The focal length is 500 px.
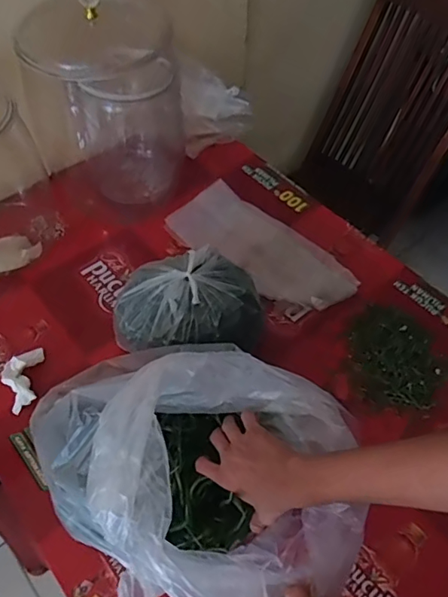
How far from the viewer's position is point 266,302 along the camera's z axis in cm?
93.7

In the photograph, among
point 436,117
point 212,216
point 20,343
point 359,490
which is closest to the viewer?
point 359,490

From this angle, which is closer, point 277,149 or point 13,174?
point 13,174

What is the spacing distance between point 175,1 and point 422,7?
25.58 inches

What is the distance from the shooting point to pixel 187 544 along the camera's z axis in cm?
58.5

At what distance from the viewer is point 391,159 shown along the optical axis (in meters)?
1.833

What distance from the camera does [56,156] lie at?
1.007 metres

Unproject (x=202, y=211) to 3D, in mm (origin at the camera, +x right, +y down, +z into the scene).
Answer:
(-48, -187, 1106)

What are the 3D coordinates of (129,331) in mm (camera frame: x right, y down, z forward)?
(-152, 53, 797)

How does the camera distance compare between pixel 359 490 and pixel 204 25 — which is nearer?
pixel 359 490

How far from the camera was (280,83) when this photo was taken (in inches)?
70.88

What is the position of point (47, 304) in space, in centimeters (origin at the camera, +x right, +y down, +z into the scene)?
(-34.0, 1.2, 96.3)

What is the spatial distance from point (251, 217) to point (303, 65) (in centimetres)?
96.3

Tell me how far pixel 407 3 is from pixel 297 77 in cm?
47.3

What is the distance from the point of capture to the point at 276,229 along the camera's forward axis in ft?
3.442

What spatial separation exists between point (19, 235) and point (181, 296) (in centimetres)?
48.4

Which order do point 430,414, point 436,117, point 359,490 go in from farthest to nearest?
point 436,117 > point 430,414 > point 359,490

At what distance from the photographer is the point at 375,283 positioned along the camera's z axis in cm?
96.0

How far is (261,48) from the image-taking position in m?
1.737

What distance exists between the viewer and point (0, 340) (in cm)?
89.7

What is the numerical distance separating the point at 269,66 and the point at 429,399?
53.27 inches

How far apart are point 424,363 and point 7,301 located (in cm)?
76.0

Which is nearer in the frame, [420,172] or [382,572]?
[382,572]
